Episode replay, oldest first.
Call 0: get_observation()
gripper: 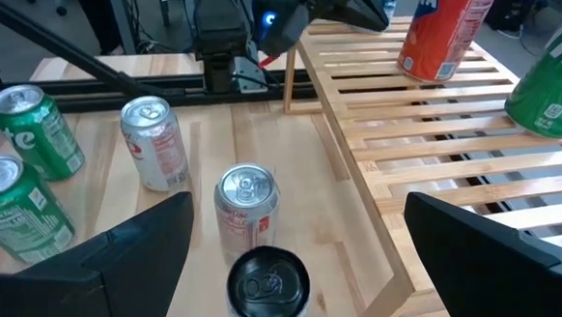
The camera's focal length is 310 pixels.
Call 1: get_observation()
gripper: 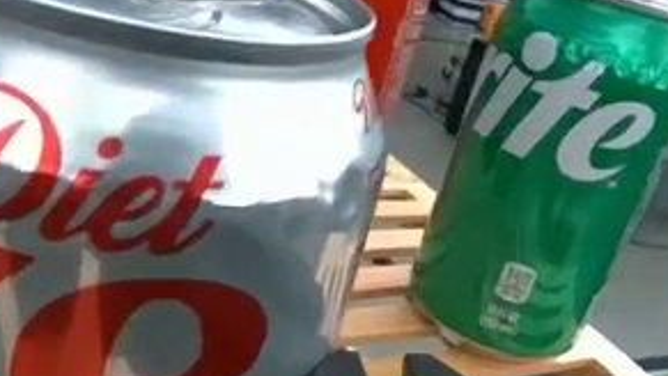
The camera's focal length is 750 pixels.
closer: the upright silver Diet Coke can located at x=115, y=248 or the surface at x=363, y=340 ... The upright silver Diet Coke can located at x=115, y=248
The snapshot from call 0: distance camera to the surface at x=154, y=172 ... 0.399 m
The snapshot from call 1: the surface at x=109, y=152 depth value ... 0.072 m
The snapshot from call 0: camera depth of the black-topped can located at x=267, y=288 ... 0.203 m
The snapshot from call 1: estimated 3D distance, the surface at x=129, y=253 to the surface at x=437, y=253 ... 0.192 m
